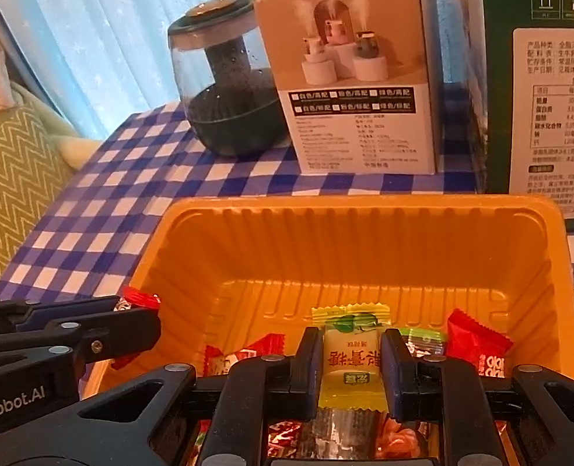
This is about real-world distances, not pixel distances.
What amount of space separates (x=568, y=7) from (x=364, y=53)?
0.559ft

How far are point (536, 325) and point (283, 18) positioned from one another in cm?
28.9

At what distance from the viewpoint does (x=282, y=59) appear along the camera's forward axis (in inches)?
13.78

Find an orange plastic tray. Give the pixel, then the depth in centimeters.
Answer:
(352,226), 28.0 centimeters

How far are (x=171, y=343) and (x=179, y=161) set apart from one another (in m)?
0.281

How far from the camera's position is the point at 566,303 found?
0.186 m

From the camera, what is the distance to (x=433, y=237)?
0.264 metres

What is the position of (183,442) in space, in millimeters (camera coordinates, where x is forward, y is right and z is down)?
(80, -22, 42)

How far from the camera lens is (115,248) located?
1.419 feet

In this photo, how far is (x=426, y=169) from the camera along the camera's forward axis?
14.91 inches

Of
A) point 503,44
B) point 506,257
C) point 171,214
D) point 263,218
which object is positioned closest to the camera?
point 503,44

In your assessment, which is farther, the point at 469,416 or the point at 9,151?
the point at 9,151

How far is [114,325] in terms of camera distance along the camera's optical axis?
6.42 inches

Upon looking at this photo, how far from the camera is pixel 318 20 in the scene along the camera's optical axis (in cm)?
31.3

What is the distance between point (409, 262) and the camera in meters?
0.283

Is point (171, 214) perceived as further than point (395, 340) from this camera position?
Yes

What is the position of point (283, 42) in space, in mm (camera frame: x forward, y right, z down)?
(339, -7, -158)

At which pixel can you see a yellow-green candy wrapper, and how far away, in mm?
(352, 355), 134 mm

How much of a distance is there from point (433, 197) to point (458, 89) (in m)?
0.269
